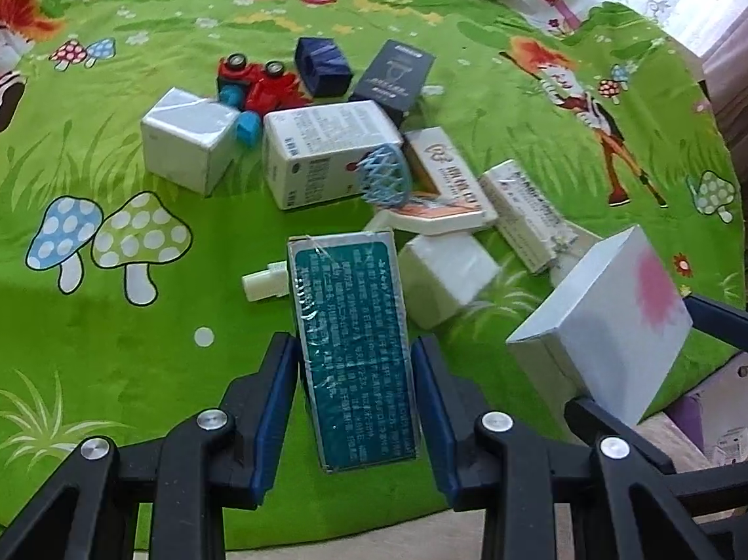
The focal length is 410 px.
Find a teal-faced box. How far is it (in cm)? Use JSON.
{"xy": [345, 283], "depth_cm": 11.1}
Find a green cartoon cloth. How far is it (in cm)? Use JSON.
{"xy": [575, 79], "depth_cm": 41.8}
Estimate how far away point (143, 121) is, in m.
0.185
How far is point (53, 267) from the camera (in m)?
0.177
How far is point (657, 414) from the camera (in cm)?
22.4
